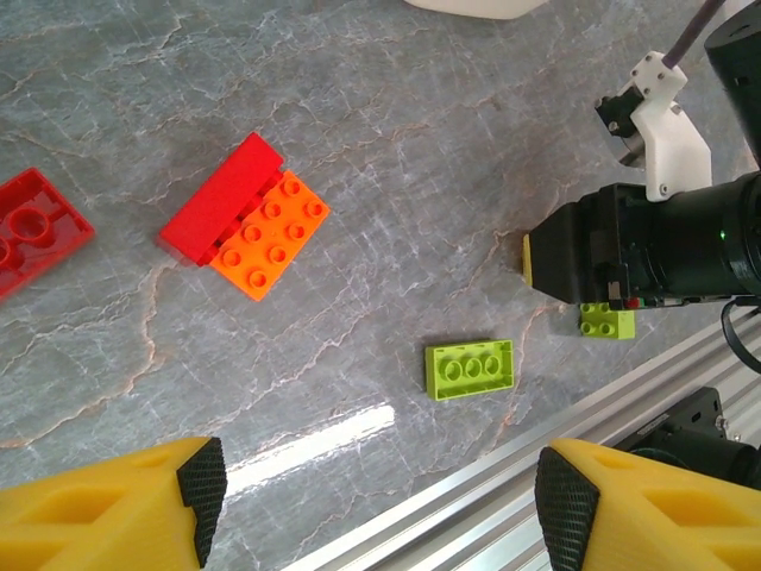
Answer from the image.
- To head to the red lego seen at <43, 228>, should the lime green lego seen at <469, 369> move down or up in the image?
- up
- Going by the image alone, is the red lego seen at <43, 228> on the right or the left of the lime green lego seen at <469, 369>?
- left
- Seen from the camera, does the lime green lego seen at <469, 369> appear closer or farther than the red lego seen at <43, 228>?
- farther
